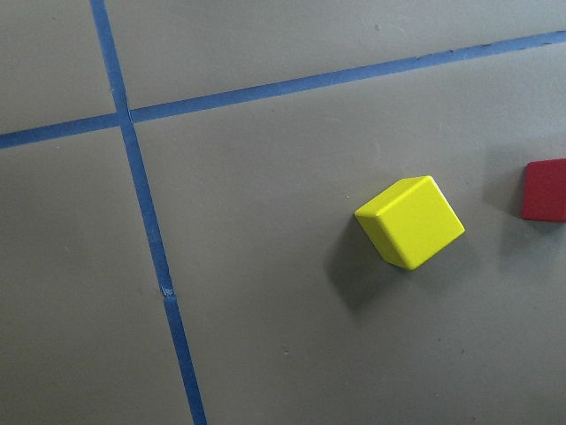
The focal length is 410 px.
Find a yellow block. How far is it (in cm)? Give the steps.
Location: (409, 221)
Endpoints: (375, 246), (445, 199)
Apparent size = √((445 − 375)² + (246 − 199)²) = 84 px
Physical size ≈ 6.2 cm
Distance = focal length × physical size ÷ apparent size = 410 × 6.2 ÷ 84 = 30.3 cm
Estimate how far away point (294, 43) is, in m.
0.32
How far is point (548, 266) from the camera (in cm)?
35.6
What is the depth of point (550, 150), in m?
0.35
